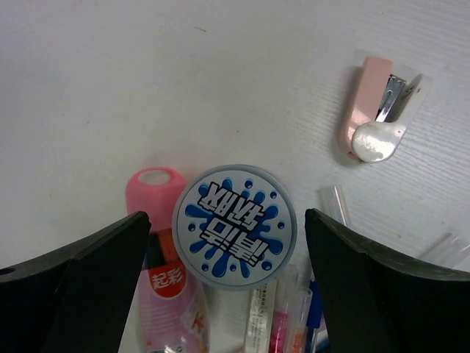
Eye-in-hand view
<question>At what distance from the camera does the round blue-and-white lid appear? Roughly is fine. Tell me briefly.</question>
<answer>The distance from the camera to the round blue-and-white lid is 0.14m.</answer>
